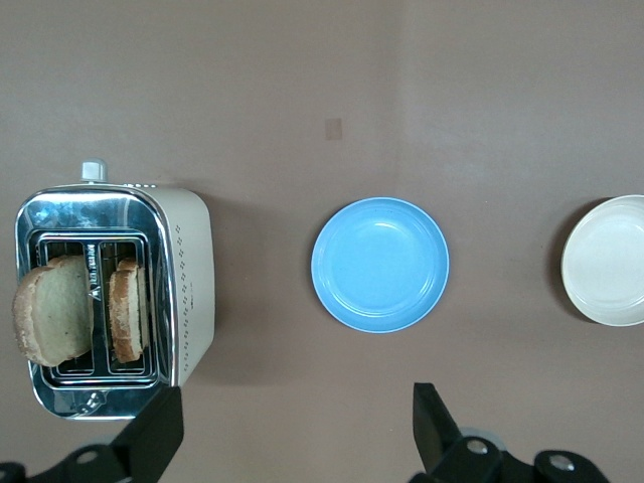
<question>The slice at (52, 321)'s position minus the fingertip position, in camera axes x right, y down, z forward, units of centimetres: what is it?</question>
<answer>(-25.1, 1.0, 20.6)</answer>
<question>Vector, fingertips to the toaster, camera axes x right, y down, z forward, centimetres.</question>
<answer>(-20.6, -8.6, 21.5)</answer>
